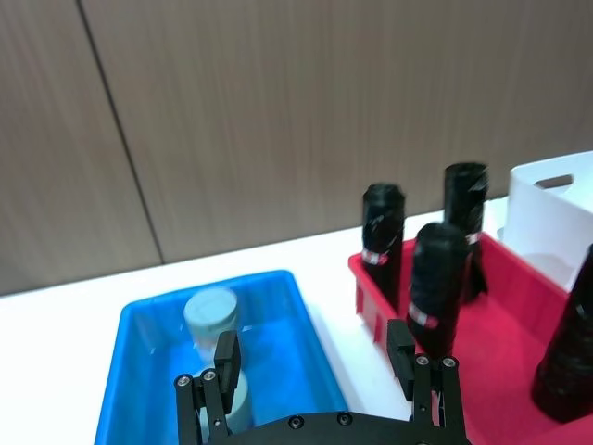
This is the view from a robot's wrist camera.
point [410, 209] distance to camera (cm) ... 61.6
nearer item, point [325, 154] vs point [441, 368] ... point [441, 368]
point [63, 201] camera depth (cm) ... 45.5
